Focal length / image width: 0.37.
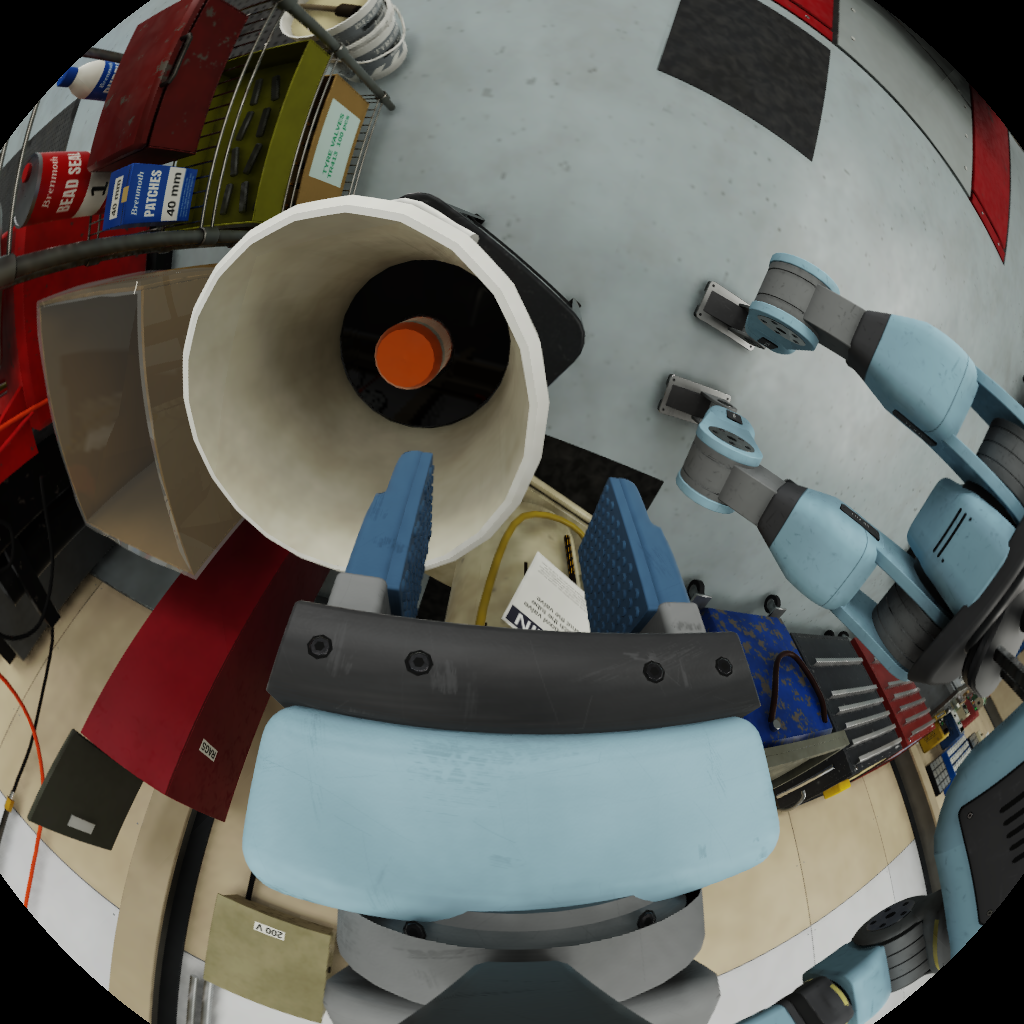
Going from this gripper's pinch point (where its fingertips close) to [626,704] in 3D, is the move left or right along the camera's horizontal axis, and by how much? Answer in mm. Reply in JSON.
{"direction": "right", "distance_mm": 20}

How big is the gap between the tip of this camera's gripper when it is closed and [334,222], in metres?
0.17

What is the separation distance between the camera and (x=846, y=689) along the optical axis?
1.21m

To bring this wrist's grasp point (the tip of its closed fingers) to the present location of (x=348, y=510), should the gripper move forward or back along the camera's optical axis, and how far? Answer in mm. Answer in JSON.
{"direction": "forward", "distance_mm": 161}

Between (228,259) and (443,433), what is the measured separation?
289 mm

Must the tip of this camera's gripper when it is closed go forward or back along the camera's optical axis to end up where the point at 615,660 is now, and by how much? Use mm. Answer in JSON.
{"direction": "back", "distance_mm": 66}

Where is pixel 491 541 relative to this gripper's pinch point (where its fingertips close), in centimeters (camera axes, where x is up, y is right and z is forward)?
(-7.7, -5.3, 83.6)

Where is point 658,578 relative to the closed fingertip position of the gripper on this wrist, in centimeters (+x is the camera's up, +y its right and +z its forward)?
(-1.9, 3.7, -4.1)

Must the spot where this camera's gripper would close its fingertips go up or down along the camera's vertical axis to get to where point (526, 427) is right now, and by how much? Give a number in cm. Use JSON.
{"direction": "up", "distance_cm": 4.2}

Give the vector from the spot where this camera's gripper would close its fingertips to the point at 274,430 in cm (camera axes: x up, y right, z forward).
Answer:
(6.7, -20.1, 13.9)

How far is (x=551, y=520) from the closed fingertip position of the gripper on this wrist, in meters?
0.95

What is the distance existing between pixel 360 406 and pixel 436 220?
0.966ft

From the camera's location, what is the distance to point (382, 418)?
41.0cm

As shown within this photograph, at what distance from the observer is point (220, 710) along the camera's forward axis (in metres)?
0.59

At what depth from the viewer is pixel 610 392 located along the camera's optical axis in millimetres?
1044

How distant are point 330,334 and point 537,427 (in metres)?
0.29

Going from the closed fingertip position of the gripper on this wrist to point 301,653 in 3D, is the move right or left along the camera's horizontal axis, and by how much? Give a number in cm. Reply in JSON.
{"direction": "left", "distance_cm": 3.7}

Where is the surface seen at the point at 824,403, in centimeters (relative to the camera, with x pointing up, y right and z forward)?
(39.0, 112.3, 99.3)

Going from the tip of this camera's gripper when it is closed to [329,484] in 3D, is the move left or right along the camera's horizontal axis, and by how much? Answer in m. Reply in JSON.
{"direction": "left", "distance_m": 0.159}

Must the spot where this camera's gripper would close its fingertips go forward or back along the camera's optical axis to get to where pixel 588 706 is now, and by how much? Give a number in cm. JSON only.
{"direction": "back", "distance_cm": 7.4}
